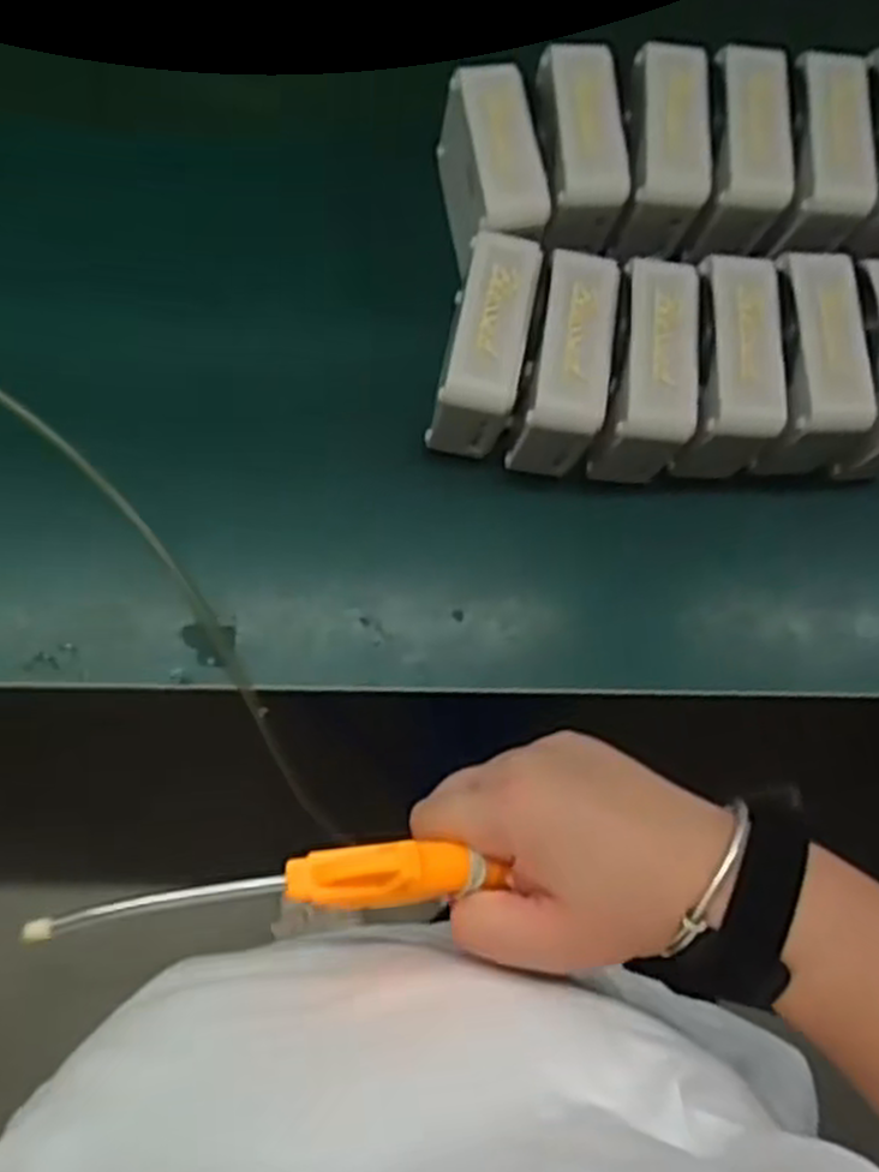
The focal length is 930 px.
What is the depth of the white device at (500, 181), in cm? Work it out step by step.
Edges: (511, 64), (459, 271)
Physical size ≈ 15.1 cm
Size in pixels = √((511 - 459)² + (271 - 64)²) = 213 px
Depth = focal length · physical size / size in pixels = 930 · 15.1 / 213 = 65.9 cm
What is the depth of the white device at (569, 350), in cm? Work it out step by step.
Edges: (597, 256), (546, 475)
Physical size ≈ 15.3 cm
Size in pixels = √((597 - 546)² + (475 - 256)²) = 225 px
Depth = focal length · physical size / size in pixels = 930 · 15.3 / 225 = 63.2 cm
